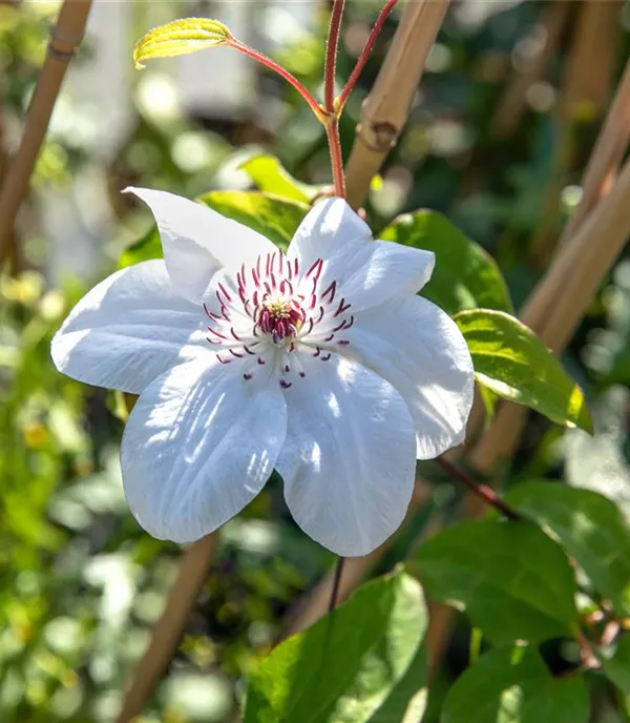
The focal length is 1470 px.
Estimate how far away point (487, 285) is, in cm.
53.1
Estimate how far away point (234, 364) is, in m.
0.470
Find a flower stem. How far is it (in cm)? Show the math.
Position in the image: (282, 74)
Endpoints: (234, 38), (326, 114)
Size in pixels = √((326 − 234)² + (114 − 38)²) = 119 px
True size ≈ 3.6 cm
Distance from the camera = focal length × true size / size in pixels = 1470 × 3.6 / 119 = 44.5 cm
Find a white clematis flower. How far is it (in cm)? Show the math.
Position in the image: (273, 372)
Endpoints: (59, 331), (465, 413)
Size in pixels = √((465 − 59)² + (413 − 331)²) = 414 px
True size ≈ 12.8 cm
Distance from the camera = focal length × true size / size in pixels = 1470 × 12.8 / 414 = 45.4 cm
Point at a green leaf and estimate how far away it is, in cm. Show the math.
Position in the image: (501, 578)
Endpoints: (423, 544), (576, 612)
Size in pixels = √((576 − 423)² + (612 − 544)²) = 167 px
True size ≈ 6.2 cm
Distance from the camera = focal length × true size / size in pixels = 1470 × 6.2 / 167 = 54.6 cm
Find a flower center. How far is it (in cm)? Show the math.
Position in the image: (277, 316)
Endpoints: (208, 323), (350, 311)
Size in pixels = √((350 − 208)² + (323 − 311)²) = 143 px
True size ≈ 4.6 cm
Distance from the camera = focal length × true size / size in pixels = 1470 × 4.6 / 143 = 47.3 cm
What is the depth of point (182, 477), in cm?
43.8
